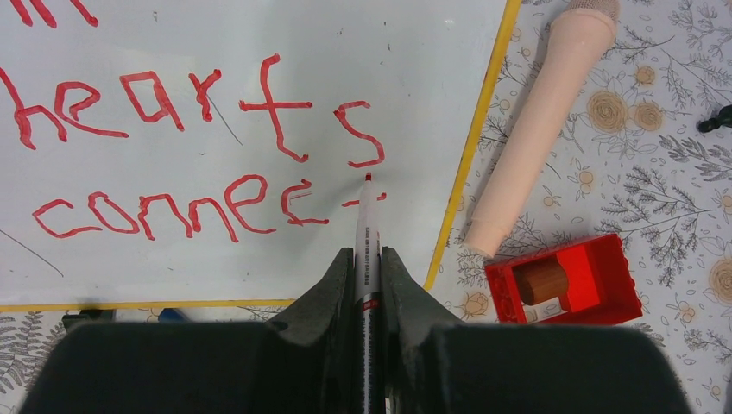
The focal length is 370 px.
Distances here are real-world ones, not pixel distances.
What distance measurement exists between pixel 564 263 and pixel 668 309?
114mm

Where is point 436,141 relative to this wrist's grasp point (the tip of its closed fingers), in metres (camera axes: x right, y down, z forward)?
(0.033, -0.052, 0.030)

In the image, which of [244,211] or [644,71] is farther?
[644,71]

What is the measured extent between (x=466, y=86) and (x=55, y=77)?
16.6 cm

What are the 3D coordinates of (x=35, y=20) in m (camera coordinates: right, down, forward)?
(-0.119, -0.068, 0.132)

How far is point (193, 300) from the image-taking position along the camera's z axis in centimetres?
24.3

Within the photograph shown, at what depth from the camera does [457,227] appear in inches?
11.72

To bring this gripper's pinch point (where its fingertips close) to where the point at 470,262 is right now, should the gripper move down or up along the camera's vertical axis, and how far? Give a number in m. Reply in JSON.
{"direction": "down", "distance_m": 0.022}

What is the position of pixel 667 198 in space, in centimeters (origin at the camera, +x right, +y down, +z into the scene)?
(26.3, -1.1, 32.5)

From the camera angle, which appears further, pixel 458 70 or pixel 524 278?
pixel 524 278

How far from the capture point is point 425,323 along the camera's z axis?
3.05 inches

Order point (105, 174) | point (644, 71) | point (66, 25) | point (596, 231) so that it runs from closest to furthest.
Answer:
point (66, 25)
point (105, 174)
point (596, 231)
point (644, 71)

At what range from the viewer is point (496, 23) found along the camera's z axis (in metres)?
0.15

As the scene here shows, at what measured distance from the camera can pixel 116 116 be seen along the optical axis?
158mm

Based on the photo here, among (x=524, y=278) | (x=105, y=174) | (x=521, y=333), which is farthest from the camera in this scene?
(x=524, y=278)

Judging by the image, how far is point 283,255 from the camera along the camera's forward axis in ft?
0.73

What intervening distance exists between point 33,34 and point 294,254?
147 mm

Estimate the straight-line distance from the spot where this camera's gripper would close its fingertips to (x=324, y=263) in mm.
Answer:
86

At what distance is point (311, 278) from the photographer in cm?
23.8

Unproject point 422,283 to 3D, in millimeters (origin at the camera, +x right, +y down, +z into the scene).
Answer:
(35, 48, 249)

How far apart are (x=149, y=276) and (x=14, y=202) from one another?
0.243 ft

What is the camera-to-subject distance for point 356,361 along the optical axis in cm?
9.5

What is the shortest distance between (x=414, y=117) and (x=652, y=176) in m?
0.28

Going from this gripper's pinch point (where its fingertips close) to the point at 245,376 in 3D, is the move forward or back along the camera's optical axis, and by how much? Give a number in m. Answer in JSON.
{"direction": "back", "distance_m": 0.116}

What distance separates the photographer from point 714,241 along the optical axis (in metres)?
0.33

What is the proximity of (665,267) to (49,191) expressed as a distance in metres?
0.44
